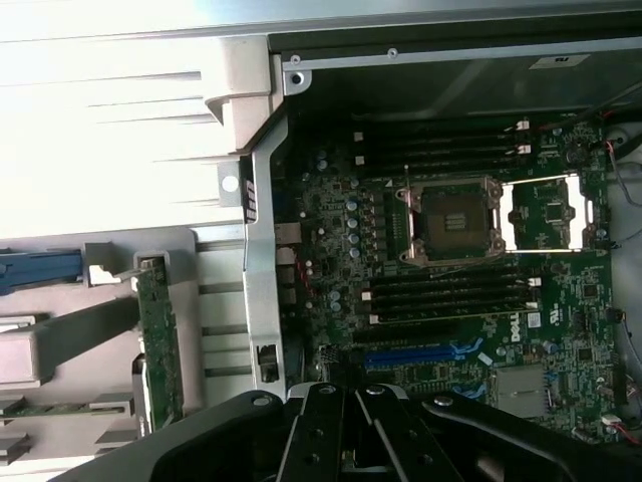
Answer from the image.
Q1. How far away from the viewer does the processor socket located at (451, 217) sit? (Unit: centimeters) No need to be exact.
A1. 35 centimeters

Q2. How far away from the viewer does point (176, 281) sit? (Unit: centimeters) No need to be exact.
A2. 36 centimeters

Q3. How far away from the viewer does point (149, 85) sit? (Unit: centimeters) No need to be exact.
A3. 37 centimeters

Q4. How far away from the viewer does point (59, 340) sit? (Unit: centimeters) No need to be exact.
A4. 25 centimeters

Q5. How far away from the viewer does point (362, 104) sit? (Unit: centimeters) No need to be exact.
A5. 30 centimeters

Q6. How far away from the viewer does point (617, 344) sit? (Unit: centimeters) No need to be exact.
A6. 36 centimeters

